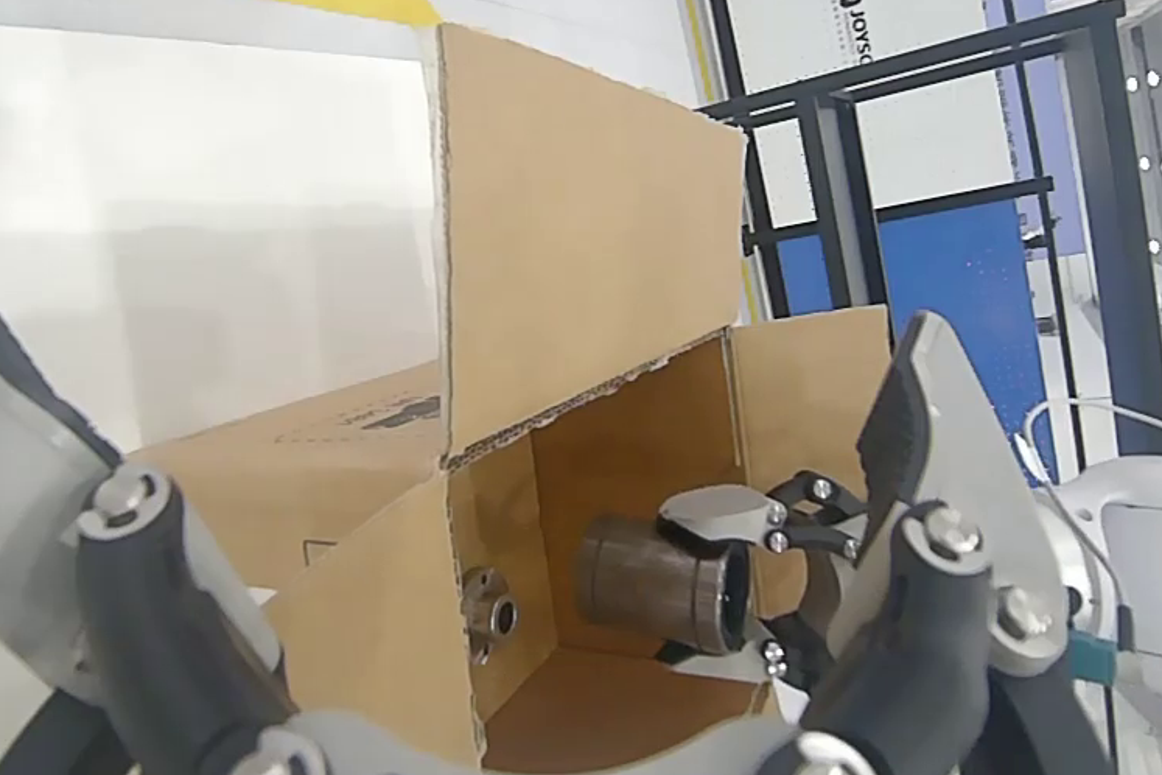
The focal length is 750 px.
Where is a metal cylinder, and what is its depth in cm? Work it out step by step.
Location: (633, 578)
Edges: (576, 565), (747, 604)
Apparent size = √((747 − 576)² + (604 − 565)²) = 175 px
True size ≈ 8.0 cm
Depth = focal length × true size ÷ apparent size = 750 × 8.0 ÷ 175 = 34.3 cm
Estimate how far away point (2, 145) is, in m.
0.27
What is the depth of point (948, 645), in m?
0.07
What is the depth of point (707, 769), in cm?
6.3
